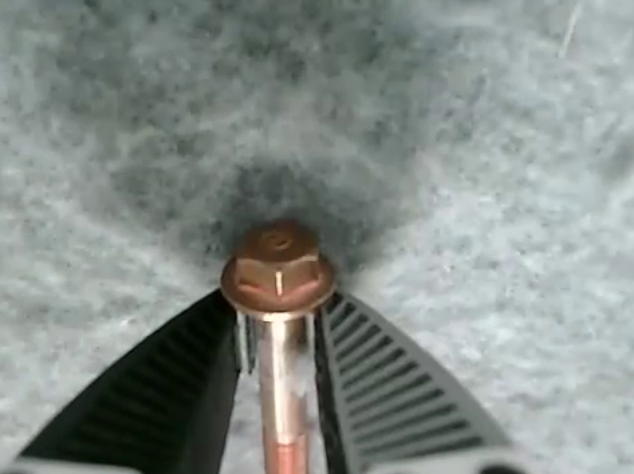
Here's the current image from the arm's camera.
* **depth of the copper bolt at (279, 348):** 4.6 inches.
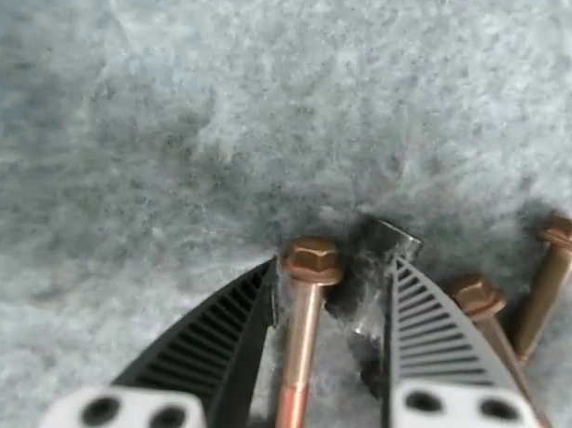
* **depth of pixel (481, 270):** 5.2 inches.
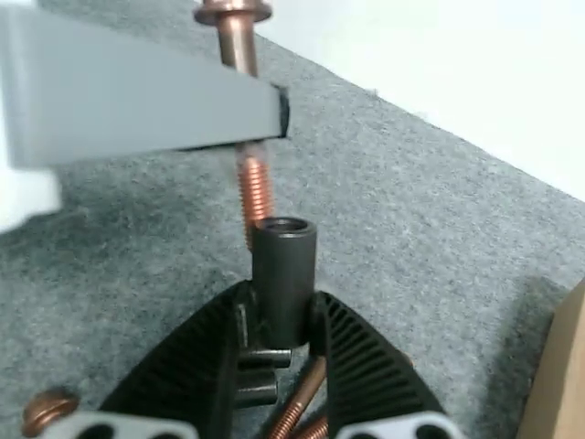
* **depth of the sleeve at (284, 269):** 4.6 inches.
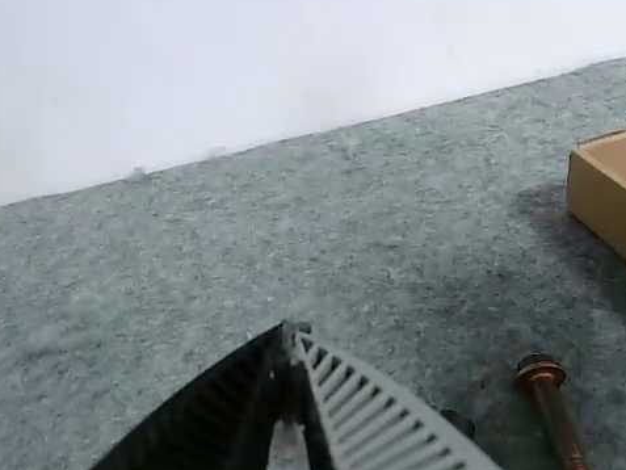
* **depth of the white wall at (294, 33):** 17.4 inches.
